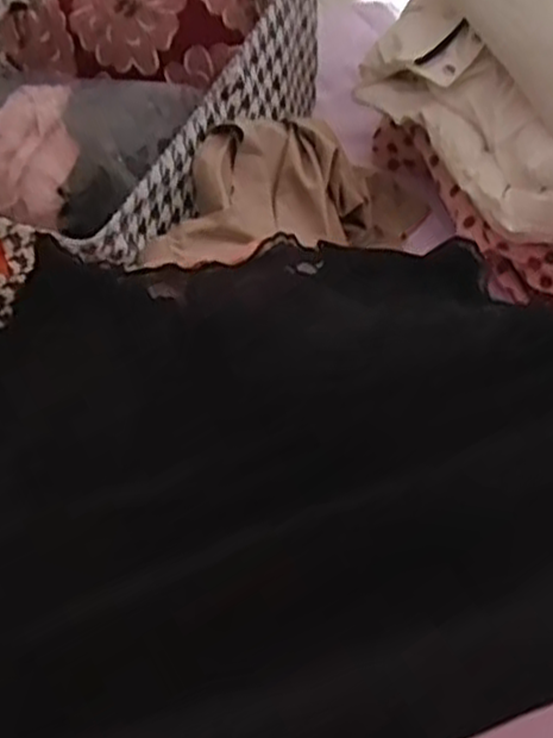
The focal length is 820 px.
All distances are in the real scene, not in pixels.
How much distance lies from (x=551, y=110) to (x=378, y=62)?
0.205m

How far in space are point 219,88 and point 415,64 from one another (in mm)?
190

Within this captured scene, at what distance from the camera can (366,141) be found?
925 mm

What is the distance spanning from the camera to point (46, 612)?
24.2cm

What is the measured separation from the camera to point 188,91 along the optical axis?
0.815 metres

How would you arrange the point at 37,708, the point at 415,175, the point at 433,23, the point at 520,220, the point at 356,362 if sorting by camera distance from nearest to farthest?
the point at 37,708 < the point at 356,362 < the point at 520,220 < the point at 433,23 < the point at 415,175

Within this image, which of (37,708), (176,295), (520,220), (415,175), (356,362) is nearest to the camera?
(37,708)

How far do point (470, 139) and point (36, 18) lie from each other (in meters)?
0.465

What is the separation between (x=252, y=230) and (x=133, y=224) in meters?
0.108

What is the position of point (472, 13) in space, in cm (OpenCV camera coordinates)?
(17.7, -31.8, 75.1)

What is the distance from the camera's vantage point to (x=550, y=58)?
2.233ft

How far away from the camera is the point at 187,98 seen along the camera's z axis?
0.811m

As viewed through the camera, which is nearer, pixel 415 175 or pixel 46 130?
pixel 46 130

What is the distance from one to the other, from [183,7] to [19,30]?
17.6 centimetres

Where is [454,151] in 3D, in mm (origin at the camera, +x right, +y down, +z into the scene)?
(162, -196, 750)

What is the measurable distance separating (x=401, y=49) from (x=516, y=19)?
0.124 meters

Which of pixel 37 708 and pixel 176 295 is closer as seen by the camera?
pixel 37 708

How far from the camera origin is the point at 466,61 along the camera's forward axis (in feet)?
2.491

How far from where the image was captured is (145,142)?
2.482ft

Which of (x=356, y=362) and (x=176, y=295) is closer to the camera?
(x=356, y=362)

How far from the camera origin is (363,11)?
1030 mm

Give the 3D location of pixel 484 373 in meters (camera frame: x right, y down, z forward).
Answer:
(0.078, 0.002, 0.304)

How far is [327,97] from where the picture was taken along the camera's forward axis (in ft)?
3.189
